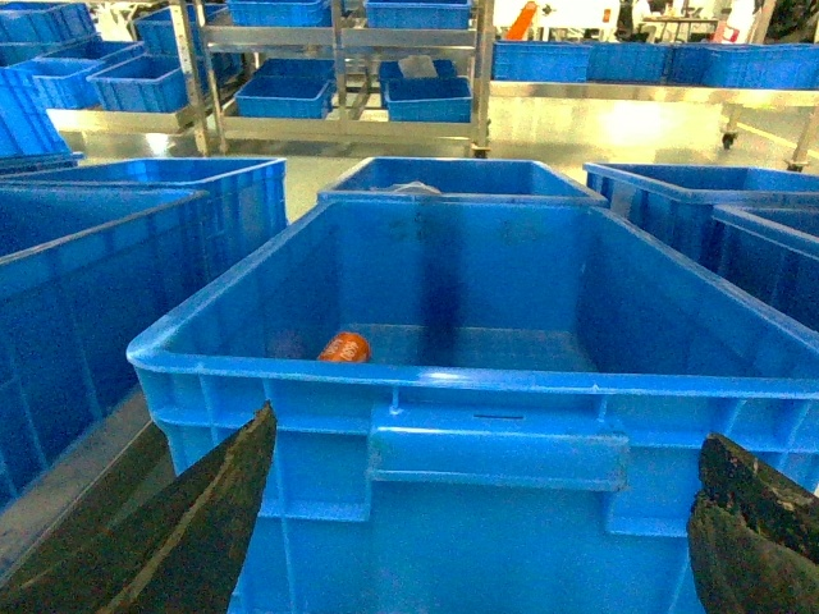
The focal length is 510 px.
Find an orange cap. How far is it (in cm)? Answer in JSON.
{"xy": [342, 347], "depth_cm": 49.4}
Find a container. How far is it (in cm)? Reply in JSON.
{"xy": [500, 448], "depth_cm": 20.1}
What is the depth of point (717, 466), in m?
0.10
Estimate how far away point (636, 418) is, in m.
0.21
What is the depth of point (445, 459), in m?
0.20
